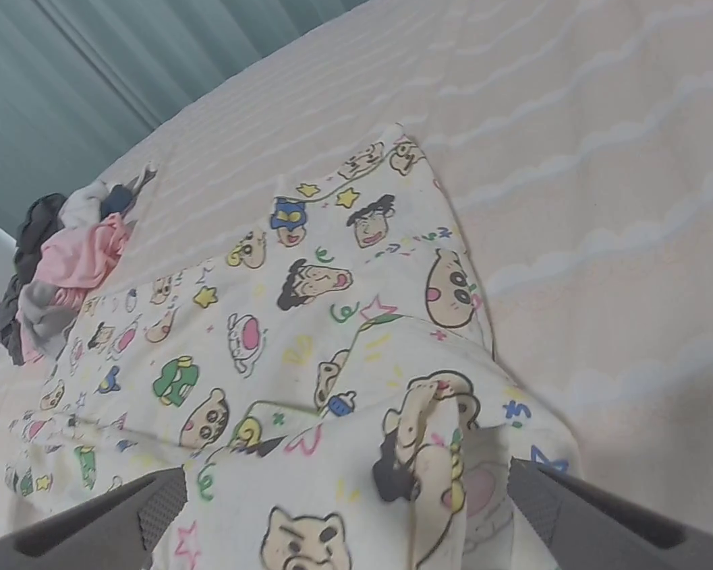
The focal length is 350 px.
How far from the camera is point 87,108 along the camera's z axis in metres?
1.31

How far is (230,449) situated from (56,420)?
1.083 ft

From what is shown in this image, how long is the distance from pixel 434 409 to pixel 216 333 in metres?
0.21

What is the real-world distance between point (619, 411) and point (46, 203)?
94.9 centimetres

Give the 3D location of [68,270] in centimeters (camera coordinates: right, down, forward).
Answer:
(-49.3, -2.9, 48.8)

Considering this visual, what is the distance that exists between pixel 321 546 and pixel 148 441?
0.20 metres

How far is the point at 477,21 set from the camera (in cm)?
37.9

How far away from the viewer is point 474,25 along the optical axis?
0.38m

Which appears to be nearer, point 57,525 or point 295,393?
point 57,525

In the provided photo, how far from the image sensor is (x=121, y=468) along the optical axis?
0.24 meters

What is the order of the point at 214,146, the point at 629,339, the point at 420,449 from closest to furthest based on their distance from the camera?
the point at 420,449 → the point at 629,339 → the point at 214,146

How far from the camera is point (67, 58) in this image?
1.10 m

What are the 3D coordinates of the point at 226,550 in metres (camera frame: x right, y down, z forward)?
(-0.065, 0.135, 0.143)

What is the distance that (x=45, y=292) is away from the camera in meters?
0.47

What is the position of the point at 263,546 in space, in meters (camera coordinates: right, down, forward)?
(-0.043, 0.125, 0.138)

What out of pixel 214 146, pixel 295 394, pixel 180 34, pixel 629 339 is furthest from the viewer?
pixel 180 34

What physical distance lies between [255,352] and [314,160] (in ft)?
0.78

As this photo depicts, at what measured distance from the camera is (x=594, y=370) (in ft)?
0.49

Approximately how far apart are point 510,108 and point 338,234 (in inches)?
7.36

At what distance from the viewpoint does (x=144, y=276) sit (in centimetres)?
43.1

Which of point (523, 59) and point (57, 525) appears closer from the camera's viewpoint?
point (57, 525)

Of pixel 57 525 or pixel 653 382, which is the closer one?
pixel 57 525

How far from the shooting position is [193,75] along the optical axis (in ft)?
4.26
